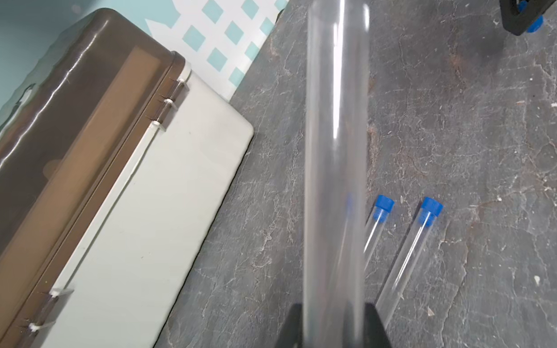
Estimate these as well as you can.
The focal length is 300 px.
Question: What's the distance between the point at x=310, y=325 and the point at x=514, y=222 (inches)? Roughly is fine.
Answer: 8 inches

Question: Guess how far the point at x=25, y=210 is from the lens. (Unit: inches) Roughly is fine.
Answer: 12 inches

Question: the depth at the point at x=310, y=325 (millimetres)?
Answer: 69 millimetres

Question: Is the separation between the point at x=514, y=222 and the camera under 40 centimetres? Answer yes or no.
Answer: Yes

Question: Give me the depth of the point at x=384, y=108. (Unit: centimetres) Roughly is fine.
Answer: 32 centimetres

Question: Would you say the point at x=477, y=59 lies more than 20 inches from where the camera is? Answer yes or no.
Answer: No

